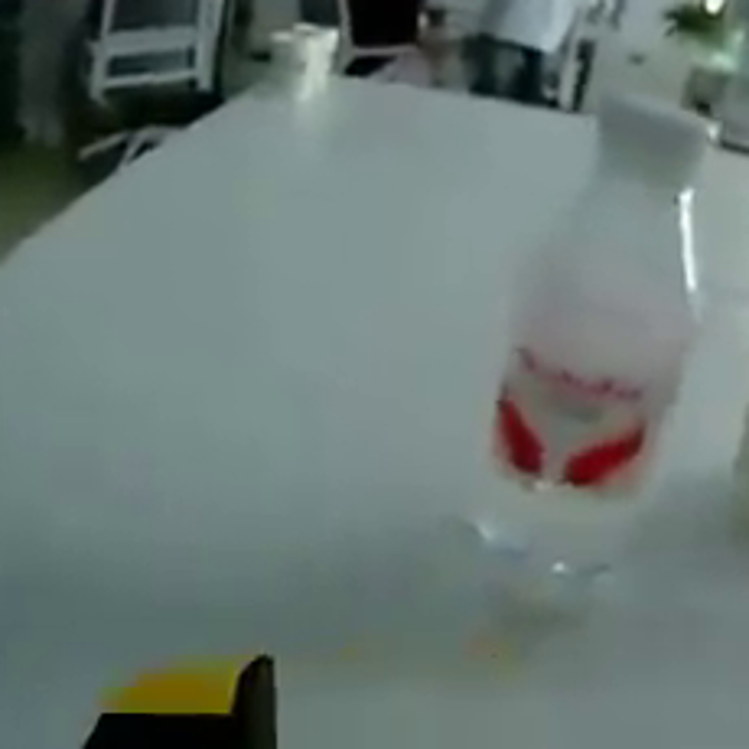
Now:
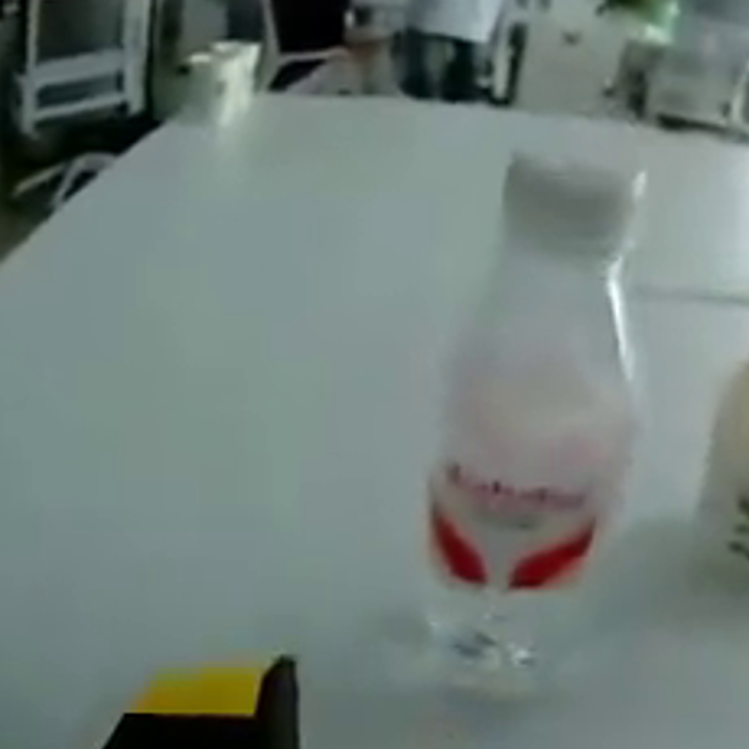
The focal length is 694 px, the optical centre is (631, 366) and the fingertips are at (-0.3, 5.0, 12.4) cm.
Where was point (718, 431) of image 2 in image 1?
out of view
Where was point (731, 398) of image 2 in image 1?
out of view
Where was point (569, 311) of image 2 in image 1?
[643, 233]
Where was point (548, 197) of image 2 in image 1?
[634, 126]
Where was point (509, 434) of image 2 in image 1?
[583, 329]
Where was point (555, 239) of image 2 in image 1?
[636, 168]
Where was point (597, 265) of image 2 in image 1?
[672, 194]
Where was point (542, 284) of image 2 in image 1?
[620, 207]
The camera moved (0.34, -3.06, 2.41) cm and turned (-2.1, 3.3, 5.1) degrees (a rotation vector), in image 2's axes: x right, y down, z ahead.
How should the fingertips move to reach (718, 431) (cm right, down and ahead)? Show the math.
Same point in image 1: out of view, so can't triangulate
Depth ~ 27.7 cm
Right of the camera = (x - centre x) * depth / focal length = (718 - 631) * 27.7 / 694 = 3.5 cm
Down from the camera = (y - centre y) * depth / focal length = (431 - 366) * 27.7 / 694 = 2.6 cm
Offset = (right, down, depth) - fingertips = (3.5, 2.6, 27.7) - (-0.3, 5.0, 12.4) = (3.8, -2.4, 15.3) cm
Between the fingers? no
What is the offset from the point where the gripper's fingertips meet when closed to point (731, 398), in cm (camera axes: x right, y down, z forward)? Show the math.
Same point in image 1: out of view, so can't triangulate
Depth ~ 28.0 cm
Right of the camera = (x - centre x) * depth / focal length = (731 - 631) * 28.0 / 694 = 4.0 cm
Down from the camera = (y - centre y) * depth / focal length = (398 - 366) * 28.0 / 694 = 1.3 cm
Offset = (right, down, depth) - fingertips = (4.0, 1.3, 28.0) - (-0.3, 5.0, 12.4) = (4.3, -3.7, 15.6) cm
Between the fingers? no
